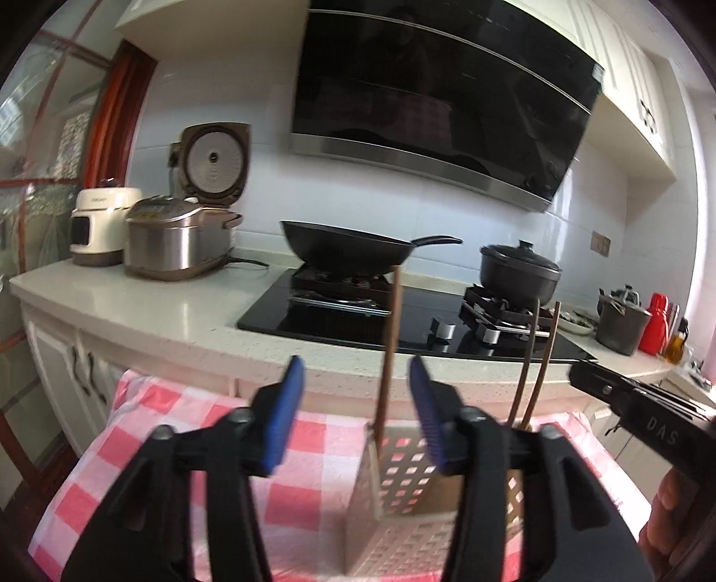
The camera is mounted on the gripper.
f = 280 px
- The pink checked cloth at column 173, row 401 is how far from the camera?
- Maybe 31.7 centimetres.
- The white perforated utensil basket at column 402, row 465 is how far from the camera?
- Maybe 18.8 centimetres.
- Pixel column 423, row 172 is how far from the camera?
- Maybe 76.6 centimetres.
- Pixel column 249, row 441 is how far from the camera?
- Maybe 7.0 centimetres.
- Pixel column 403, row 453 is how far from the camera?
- Maybe 18.5 centimetres.
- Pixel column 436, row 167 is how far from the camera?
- Maybe 74.5 centimetres.
